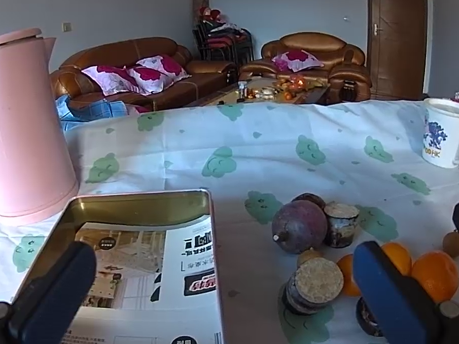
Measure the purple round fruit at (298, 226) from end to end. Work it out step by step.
Actual size: about 4.5 cm
Edges: (290, 202), (307, 249)
Size in pixels = sqrt((307 - 290)^2 + (249 - 202)^2) = 50 px
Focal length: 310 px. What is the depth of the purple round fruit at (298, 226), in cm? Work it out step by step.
Distance = focal length * actual size / size in pixels = 310 * 4.5 / 50 = 27.9 cm
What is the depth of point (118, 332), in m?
0.198
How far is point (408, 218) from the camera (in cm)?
30.5
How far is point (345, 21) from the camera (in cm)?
377.4
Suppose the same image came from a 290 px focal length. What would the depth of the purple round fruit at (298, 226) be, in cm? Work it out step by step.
Distance = focal length * actual size / size in pixels = 290 * 4.5 / 50 = 26.1 cm
